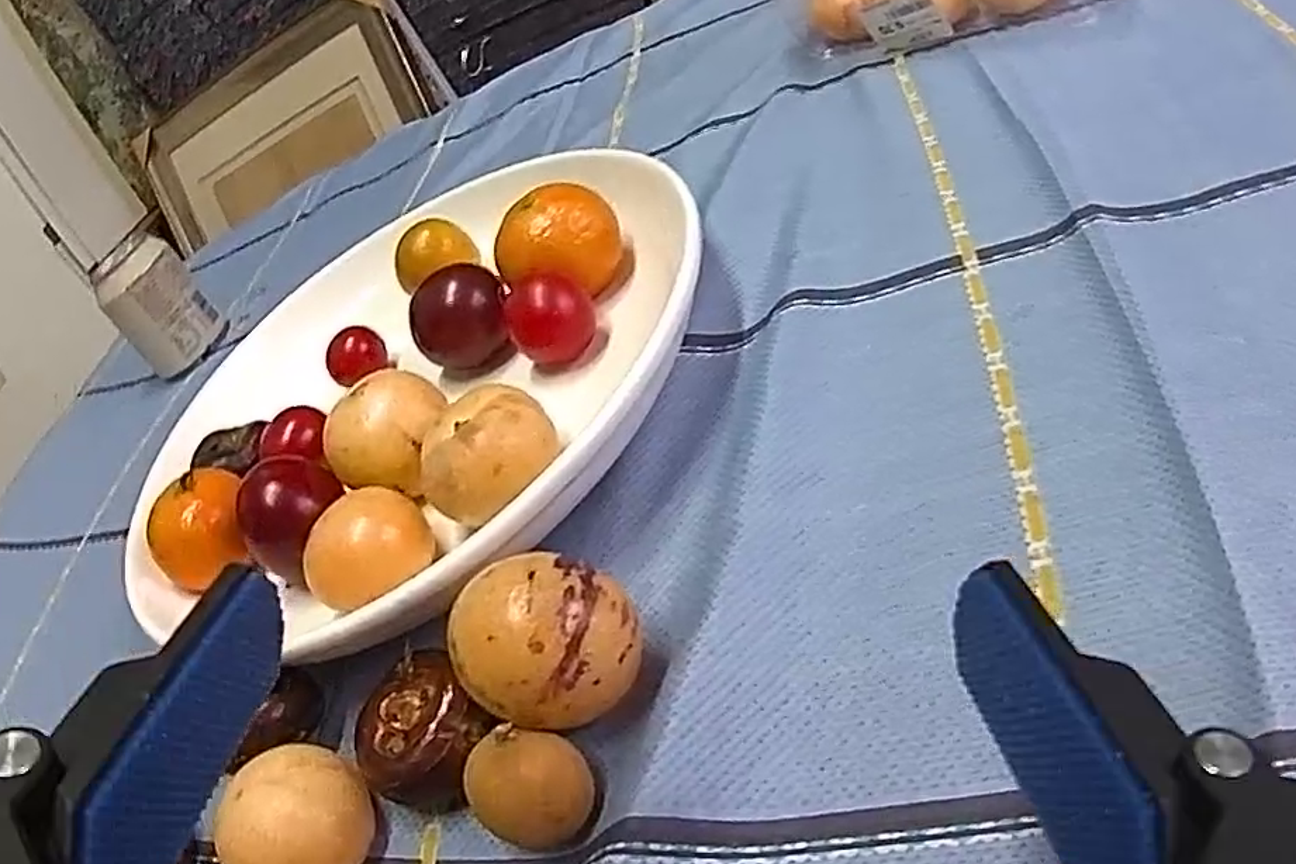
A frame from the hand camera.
### Give me the range from the camera to the red tomato at pixel (546,315). Give it in cm. Tell me briefly.
I'd say 29.0 cm.

### How far should the jaws open to grab the red tomato at pixel (546,315)? Give it in cm. Tell me briefly.
3.3 cm

### Checking: how far is the plate from my camera right now? Give it in cm. Tell me briefly.
Somewhere near 39.3 cm.

